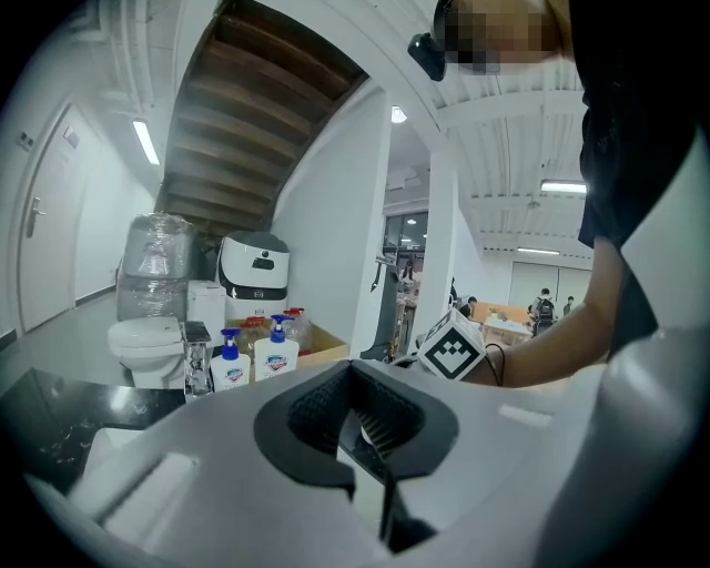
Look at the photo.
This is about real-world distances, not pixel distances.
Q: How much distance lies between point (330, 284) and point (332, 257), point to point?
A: 18.0 centimeters
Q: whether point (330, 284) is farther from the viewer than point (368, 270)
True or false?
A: True
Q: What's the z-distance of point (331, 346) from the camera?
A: 102.5 centimeters
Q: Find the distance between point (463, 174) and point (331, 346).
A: 288.1 centimeters
